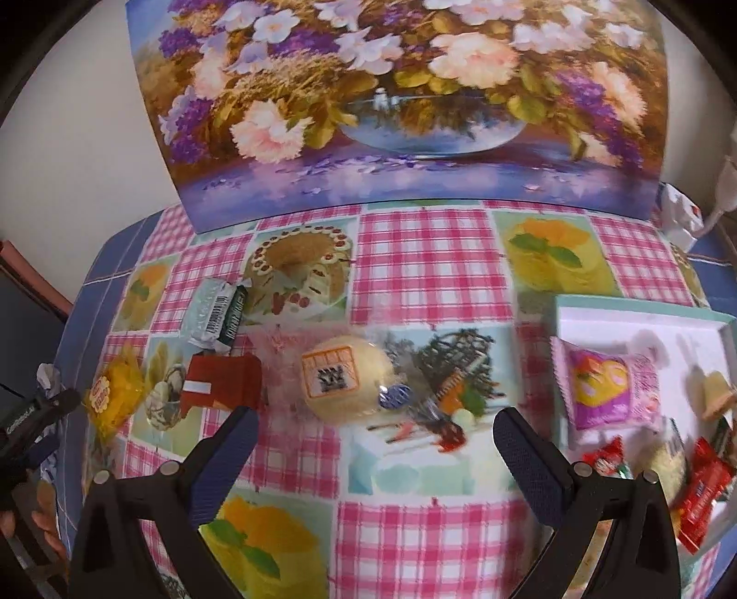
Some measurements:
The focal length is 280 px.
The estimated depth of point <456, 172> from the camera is 230 mm.
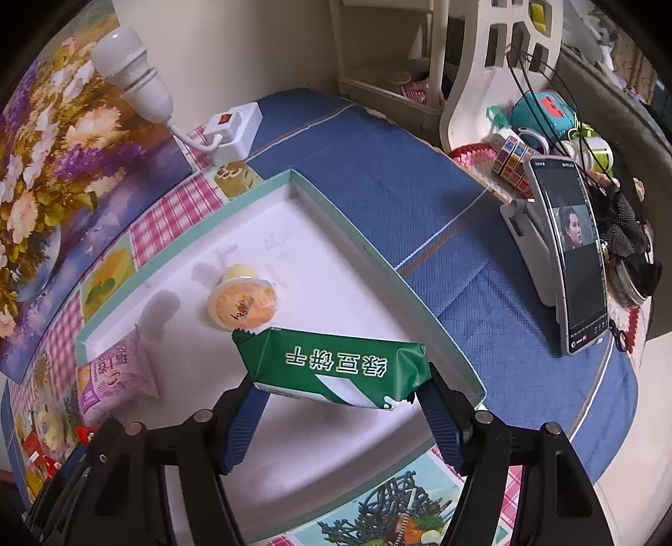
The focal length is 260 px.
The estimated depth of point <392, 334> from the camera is 171 mm.
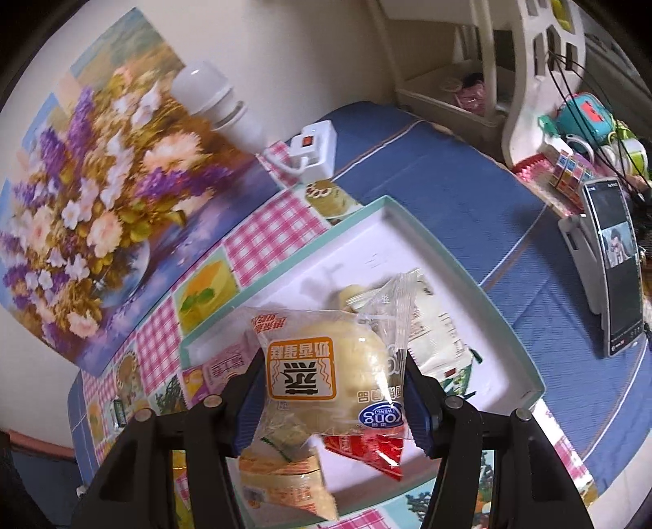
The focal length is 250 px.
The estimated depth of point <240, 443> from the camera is 64 mm.
